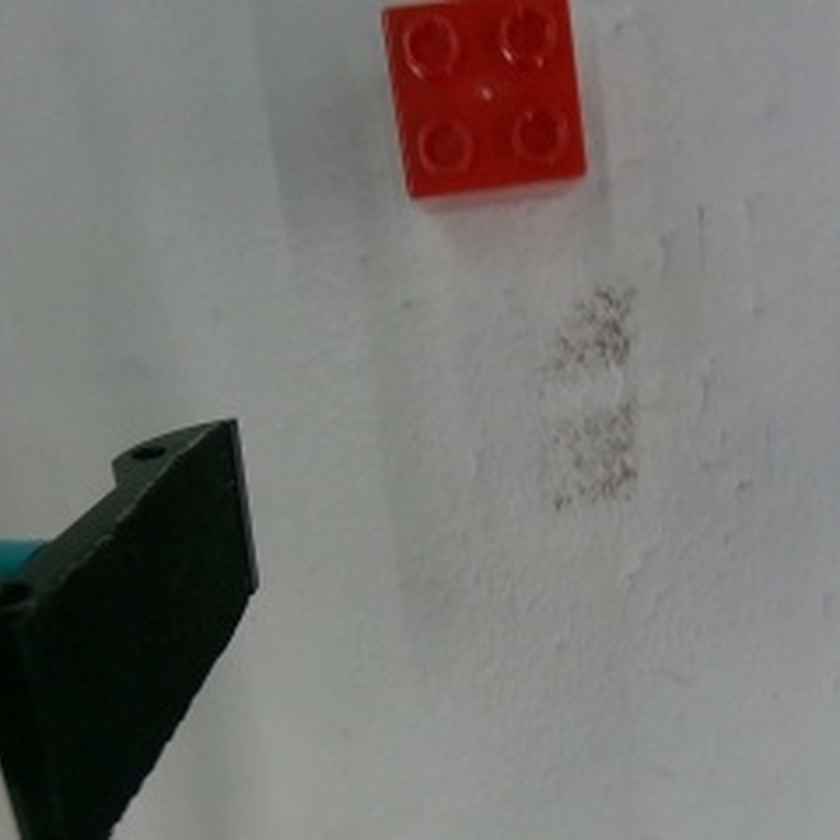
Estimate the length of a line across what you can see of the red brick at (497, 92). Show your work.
True size ≈ 3.0 cm
Edges: (396, 104), (574, 83)
Size in the image = √((574 − 396)² + (104 − 83)²) = 179 px
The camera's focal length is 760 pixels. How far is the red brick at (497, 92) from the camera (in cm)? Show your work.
Depth = focal length × true size / size in the image = 760 × 3.0 / 179 = 12.7 cm
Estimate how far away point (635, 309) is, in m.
0.180
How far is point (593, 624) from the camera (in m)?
0.196
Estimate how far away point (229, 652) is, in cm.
19.3
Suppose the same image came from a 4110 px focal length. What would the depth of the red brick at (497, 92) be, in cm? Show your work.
Depth = focal length × true size / size in the image = 4110 × 3.0 / 179 = 68.9 cm
